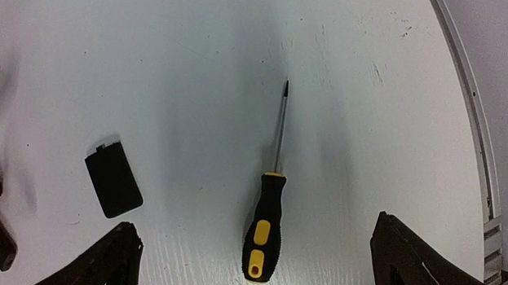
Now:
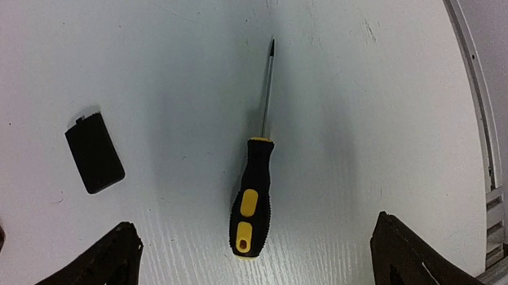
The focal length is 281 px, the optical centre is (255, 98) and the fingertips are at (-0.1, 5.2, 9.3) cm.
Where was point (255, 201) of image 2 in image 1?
[268, 231]
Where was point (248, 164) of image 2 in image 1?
[261, 197]
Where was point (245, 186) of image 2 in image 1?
[259, 216]
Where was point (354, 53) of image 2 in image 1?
[362, 94]
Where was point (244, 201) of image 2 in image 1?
[257, 231]
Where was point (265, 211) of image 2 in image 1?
[276, 240]
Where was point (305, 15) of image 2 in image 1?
[317, 57]
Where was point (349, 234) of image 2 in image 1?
[353, 263]
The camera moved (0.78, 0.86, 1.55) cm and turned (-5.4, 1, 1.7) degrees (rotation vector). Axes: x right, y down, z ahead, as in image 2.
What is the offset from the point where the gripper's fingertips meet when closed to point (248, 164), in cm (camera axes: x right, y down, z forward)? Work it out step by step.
Same point in image 1: (261, 197)
Lens distortion: too large to triangulate
Depth by eye ≈ 18.5 cm
Right of the camera ≈ -0.5 cm
Down from the camera ≈ 4.5 cm
From the fingertips = (right, down, depth) − fingertips = (-0.5, 4.5, 18.5) − (-0.1, 5.2, 9.3) = (-0.4, -0.7, 9.2) cm
Between the fingers? no
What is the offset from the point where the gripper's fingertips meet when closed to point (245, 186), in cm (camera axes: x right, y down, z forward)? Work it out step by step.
Same point in image 1: (259, 216)
Lens distortion: small
With the camera's turn undone = (259, 216) rotated by (5.4, -1, -1.7) degrees = (257, 186)
Parallax in x = 257 − 245 = 12 px
Pixels from centre = 257 − 255 = 2 px
Depth = (focal length × move right − pixels from centre × move ahead) ÷ parallax = (281 × 0.78 − 2 × 1.55) ÷ 12 = (219.18 − 3.1) ÷ 12 = 216.08 ÷ 12 = 18.0 cm
Right of the camera ≈ -0.6 cm
Down from the camera ≈ 5.8 cm
From the fingertips = (right, down, depth) − fingertips = (-0.6, 5.8, 18.0) − (-0.1, 5.2, 9.3) = (-0.5, 0.6, 8.7) cm
Between the fingers? no
